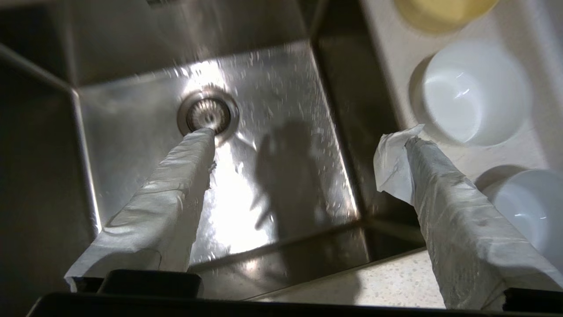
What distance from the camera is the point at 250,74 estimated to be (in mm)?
572

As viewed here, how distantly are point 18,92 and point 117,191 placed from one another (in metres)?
0.211

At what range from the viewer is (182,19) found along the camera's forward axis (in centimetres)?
44.3

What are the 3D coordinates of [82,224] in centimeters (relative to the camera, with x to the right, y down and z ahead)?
(-34.2, 11.1, 47.9)

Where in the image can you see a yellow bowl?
(444,13)

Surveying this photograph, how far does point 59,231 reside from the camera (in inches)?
16.91

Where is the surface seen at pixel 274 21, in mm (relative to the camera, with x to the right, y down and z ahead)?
(-15, -246, 504)

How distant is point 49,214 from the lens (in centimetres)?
42.1

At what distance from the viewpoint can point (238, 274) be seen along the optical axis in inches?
19.78

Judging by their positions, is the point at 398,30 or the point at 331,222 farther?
the point at 331,222

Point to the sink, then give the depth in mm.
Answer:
(281, 105), 563 mm

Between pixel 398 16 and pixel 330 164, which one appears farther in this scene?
pixel 330 164

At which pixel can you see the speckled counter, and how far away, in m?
(396, 282), 0.306 m

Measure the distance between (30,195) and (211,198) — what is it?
26.2cm

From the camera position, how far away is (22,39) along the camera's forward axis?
0.404 metres

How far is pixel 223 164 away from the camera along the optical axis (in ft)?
1.775

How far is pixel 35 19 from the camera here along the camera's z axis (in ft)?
1.242

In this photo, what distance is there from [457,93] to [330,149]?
0.241 m

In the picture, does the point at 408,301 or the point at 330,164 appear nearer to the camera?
the point at 408,301

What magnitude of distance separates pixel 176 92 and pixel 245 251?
334 mm
